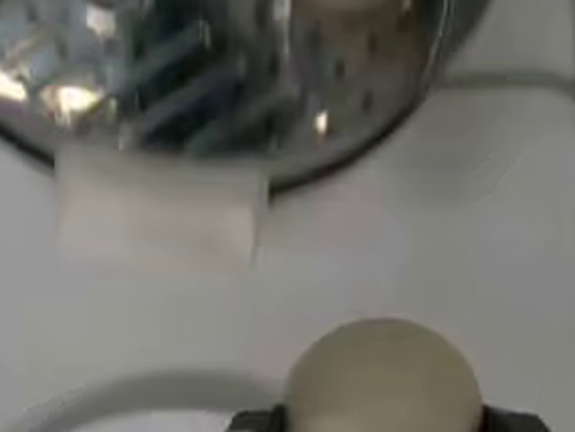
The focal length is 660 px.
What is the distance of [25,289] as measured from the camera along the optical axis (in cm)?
46.6

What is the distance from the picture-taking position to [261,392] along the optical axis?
0.468 metres

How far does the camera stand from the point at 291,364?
47.5 centimetres

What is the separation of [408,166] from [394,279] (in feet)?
0.305

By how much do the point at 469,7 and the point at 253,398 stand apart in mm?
295

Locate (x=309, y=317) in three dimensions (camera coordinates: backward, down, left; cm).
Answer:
(-48.5, 7.6, -1.7)

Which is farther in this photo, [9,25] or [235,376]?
[235,376]

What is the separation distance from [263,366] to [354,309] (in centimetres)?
7.9

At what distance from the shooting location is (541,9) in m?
0.584

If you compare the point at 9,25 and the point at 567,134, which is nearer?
the point at 9,25

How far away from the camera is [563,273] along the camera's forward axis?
20.43 inches

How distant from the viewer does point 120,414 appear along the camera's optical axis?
45.1 cm

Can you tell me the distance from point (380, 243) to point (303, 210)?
6.4cm

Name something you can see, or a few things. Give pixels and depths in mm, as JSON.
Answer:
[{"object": "steamer", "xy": [23, 55], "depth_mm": 368}]

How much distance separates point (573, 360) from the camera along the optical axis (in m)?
0.501

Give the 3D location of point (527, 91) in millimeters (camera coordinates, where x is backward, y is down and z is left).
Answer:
(-558, -106, -207)

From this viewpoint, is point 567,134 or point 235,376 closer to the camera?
point 235,376

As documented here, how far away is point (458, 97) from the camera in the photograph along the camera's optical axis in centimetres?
54.9
